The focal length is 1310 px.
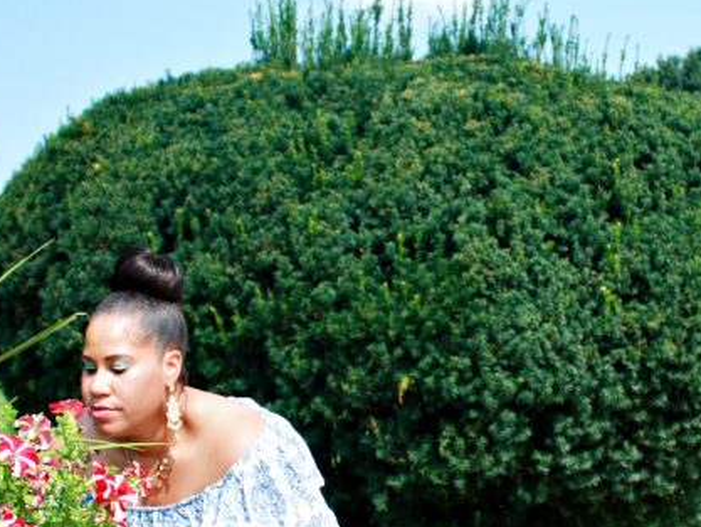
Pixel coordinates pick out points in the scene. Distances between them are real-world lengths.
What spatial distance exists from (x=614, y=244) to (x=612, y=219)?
28cm

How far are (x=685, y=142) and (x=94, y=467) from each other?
4820mm

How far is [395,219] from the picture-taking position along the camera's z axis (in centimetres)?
626

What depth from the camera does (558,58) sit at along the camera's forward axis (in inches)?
297

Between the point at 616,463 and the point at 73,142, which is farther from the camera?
the point at 73,142

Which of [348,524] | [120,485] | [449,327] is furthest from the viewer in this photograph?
[348,524]

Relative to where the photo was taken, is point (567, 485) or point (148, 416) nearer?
point (148, 416)

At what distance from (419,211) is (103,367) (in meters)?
3.37

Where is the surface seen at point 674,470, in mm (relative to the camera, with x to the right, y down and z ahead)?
(1607, 1023, 6334)

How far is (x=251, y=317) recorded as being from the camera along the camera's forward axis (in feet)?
20.8

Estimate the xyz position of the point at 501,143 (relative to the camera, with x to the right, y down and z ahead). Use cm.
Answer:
(75, -59, 648)

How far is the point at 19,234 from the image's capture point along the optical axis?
24.8 ft

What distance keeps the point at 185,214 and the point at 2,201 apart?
1651 millimetres

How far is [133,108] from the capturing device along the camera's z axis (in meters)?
7.65

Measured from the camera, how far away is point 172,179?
6877mm

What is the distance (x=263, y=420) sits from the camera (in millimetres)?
3147

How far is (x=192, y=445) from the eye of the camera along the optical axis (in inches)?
122

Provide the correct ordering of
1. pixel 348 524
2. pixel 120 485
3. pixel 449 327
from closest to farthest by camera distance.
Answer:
1. pixel 120 485
2. pixel 449 327
3. pixel 348 524

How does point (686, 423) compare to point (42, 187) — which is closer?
point (686, 423)

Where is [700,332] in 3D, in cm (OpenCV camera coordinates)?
(170, 33, 625)

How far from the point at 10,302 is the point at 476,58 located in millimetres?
2977

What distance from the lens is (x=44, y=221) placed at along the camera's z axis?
24.4 ft

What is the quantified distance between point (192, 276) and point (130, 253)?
3.21 metres
